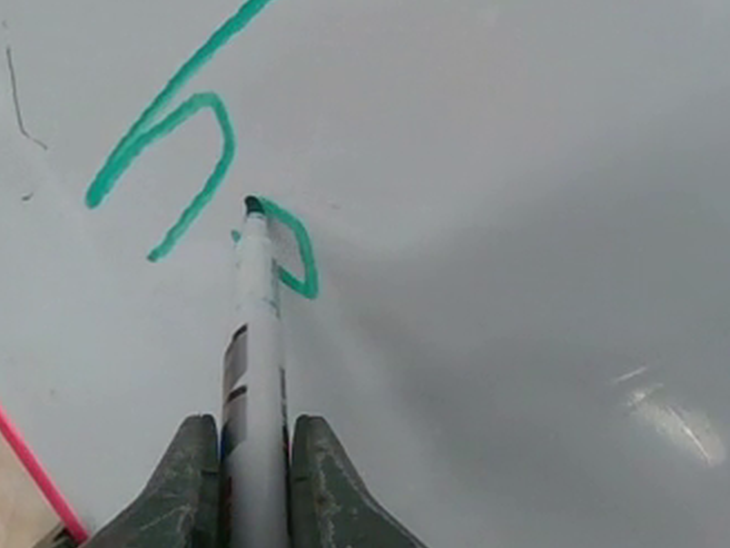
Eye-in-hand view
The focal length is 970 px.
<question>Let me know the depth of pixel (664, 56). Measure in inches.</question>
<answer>about 5.4 in</answer>
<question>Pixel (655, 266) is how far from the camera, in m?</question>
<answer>about 0.147 m</answer>
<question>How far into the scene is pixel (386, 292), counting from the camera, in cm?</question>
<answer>about 17.6 cm</answer>
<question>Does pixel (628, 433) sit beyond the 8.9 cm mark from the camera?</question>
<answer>yes</answer>
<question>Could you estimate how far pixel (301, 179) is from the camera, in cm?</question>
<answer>about 17.7 cm</answer>
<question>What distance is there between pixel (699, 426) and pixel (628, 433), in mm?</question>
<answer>about 12 mm</answer>
